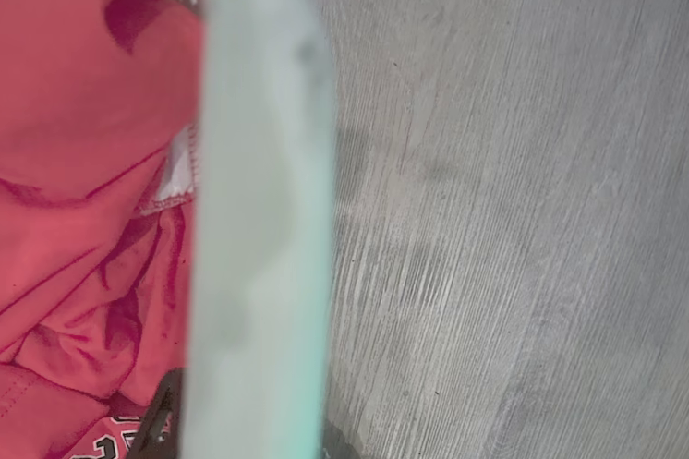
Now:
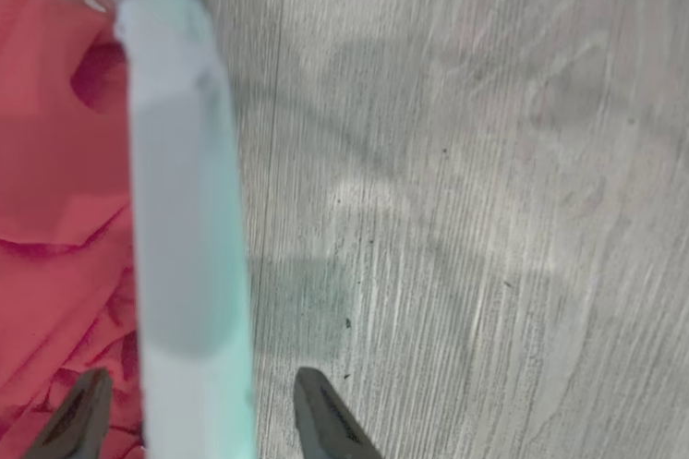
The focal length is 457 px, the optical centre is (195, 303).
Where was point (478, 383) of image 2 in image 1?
[371, 144]
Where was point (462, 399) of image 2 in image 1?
[362, 152]
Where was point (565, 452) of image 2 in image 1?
[410, 186]
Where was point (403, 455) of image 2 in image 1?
[329, 183]
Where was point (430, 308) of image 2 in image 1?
[352, 100]
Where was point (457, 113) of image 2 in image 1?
[375, 0]
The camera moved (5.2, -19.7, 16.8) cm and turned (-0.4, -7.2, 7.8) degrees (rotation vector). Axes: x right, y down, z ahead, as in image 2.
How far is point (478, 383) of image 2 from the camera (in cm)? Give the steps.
Same point in image 1: (371, 144)
Lens distortion: small
Without the rotation = (371, 144) rotated by (0.4, 7.2, -7.8) degrees = (416, 104)
Shift in y = 104 − 383 = -279 px
Pixels from centre = 104 − 303 = -199 px
Depth = (focal length × move down − pixels from centre × move ahead) ÷ shift = (457 × (-19.7) − (-199) × 16.8) ÷ (-279) = (-9002.9 − (-3343.2)) ÷ (-279) = -5659.7 ÷ (-279) = 20.3 cm
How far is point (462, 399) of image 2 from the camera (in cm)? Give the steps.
Same point in image 1: (362, 152)
Lens distortion: small
Without the rotation = (362, 152) rotated by (0.4, 7.2, -7.8) degrees = (407, 114)
Shift in y = 114 − 399 = -285 px
Pixels from centre = 114 − 303 = -189 px
Depth = (focal length × move down − pixels from centre × move ahead) ÷ shift = (457 × (-19.7) − (-189) × 16.8) ÷ (-285) = (-9002.9 − (-3175.2)) ÷ (-285) = -5827.7 ÷ (-285) = 20.4 cm
